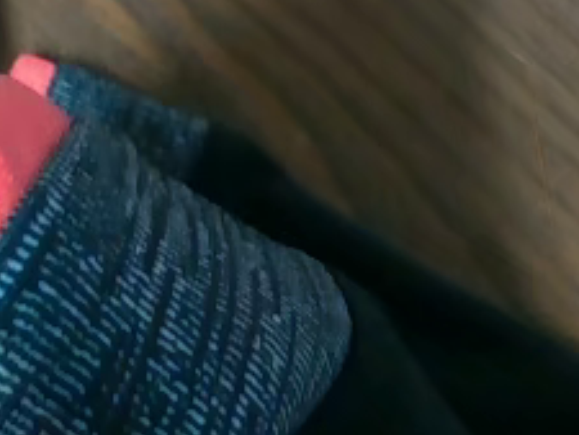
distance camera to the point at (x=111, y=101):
19.8 centimetres.
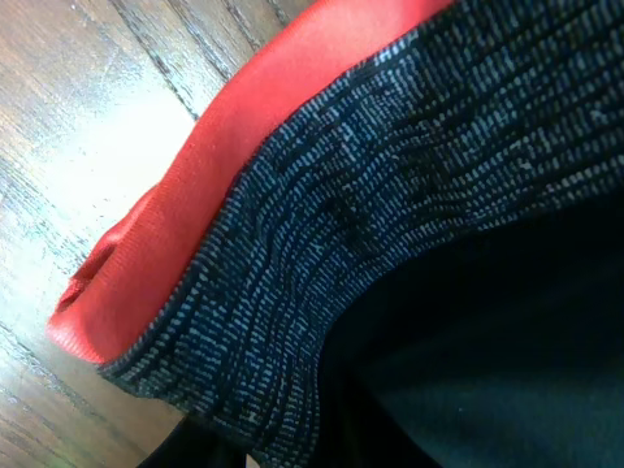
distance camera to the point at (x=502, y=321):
9.7 centimetres.
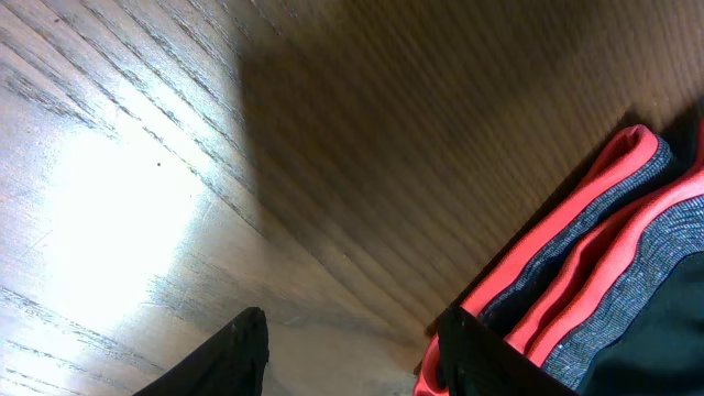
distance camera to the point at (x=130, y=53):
9.3 centimetres.
